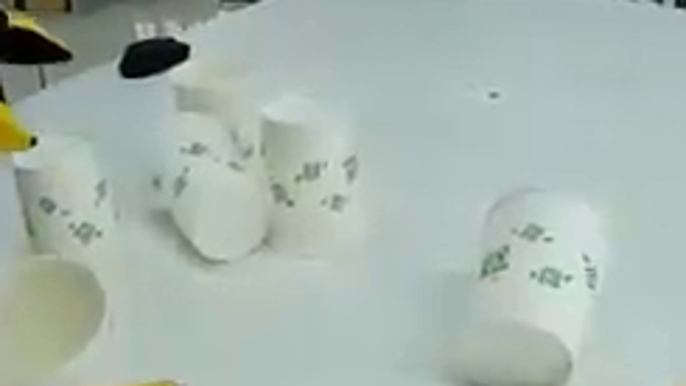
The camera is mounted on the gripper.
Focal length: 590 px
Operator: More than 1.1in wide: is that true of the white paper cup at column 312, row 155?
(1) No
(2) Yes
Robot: 2
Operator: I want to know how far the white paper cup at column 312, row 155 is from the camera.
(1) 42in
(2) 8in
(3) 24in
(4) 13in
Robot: 4
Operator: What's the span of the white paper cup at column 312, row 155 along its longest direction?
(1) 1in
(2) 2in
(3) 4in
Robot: 3
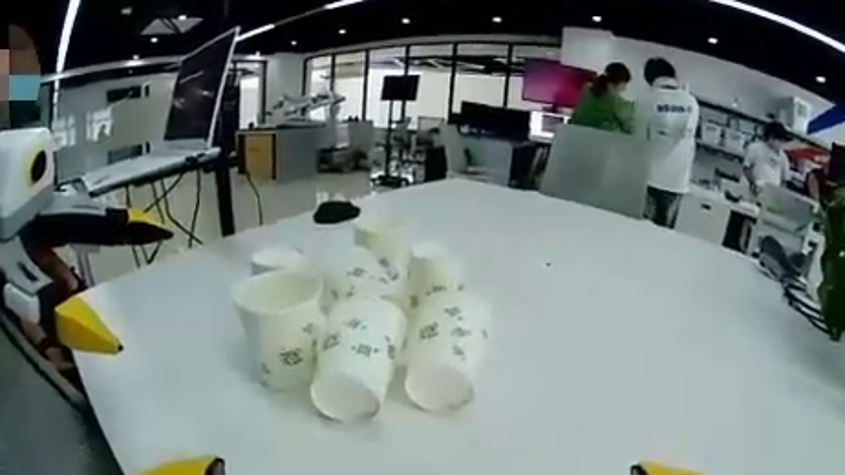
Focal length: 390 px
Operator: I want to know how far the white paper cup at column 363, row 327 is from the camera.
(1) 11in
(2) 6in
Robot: 1
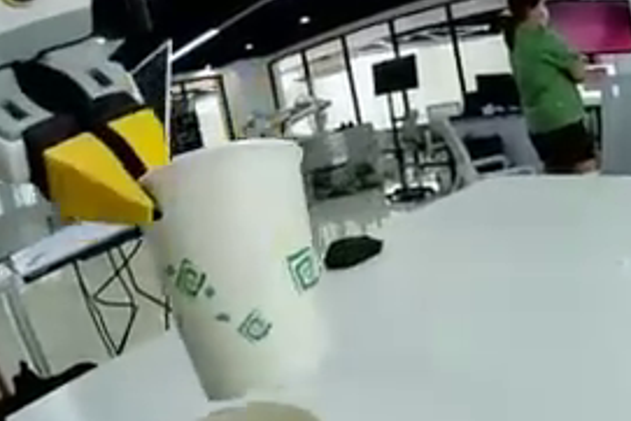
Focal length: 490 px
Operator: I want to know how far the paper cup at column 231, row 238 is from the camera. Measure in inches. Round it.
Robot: 6in
